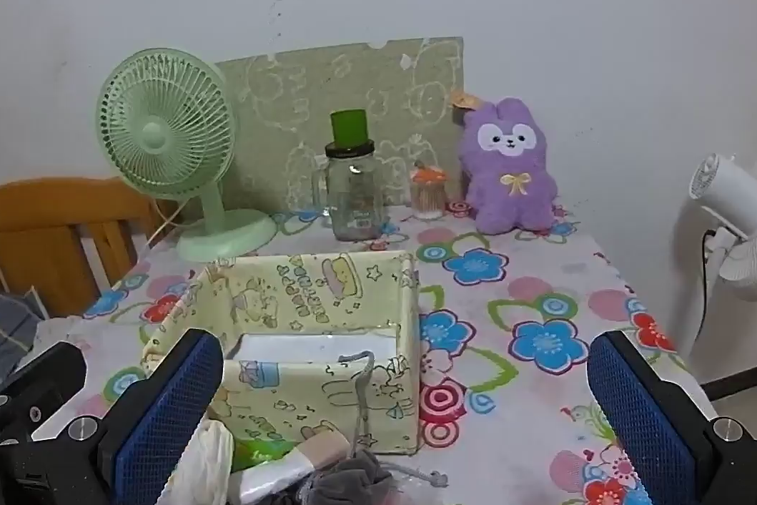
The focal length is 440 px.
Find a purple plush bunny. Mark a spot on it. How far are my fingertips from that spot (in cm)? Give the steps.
Where the fingertips would meet: at (408, 330), depth ≈ 12.9 cm
Purple plush bunny: at (512, 191), depth ≈ 61.7 cm
Ahead = object depth - fingertip depth = 61.7 - 12.9 = 48.8 cm
Right of the fingertips ≈ 15.4 cm
Down from the fingertips ≈ -6.1 cm
Distance = sqrt(ahead^2 + right^2 + down^2) = sqrt(48.8^2 + 15.4^2 + (-6.1)^2) = 51.5 cm
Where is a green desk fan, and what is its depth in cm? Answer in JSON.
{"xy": [166, 126], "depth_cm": 49.9}
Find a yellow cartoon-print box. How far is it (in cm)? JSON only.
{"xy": [286, 310], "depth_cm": 41.0}
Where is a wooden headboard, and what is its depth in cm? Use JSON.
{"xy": [32, 217], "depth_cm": 76.2}
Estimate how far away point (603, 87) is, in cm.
70.2
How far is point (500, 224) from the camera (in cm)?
62.5
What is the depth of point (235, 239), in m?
0.65
